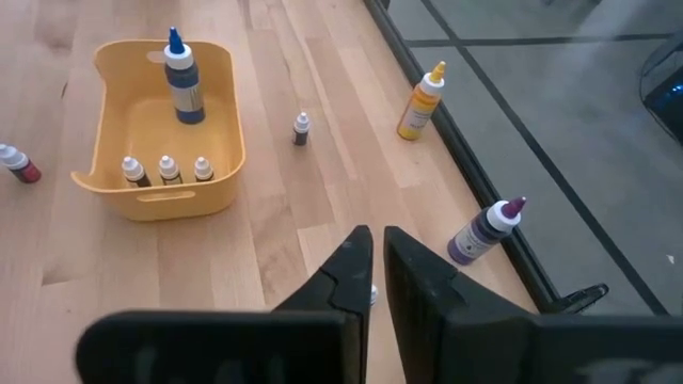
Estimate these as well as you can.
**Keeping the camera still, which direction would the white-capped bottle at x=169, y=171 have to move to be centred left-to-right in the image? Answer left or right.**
right

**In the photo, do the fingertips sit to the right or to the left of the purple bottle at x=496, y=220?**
left

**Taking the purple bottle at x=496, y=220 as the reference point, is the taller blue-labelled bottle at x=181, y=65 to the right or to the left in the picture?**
left

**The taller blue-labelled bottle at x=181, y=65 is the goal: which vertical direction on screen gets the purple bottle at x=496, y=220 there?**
up

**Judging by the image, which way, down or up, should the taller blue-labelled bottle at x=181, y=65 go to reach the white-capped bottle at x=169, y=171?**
down

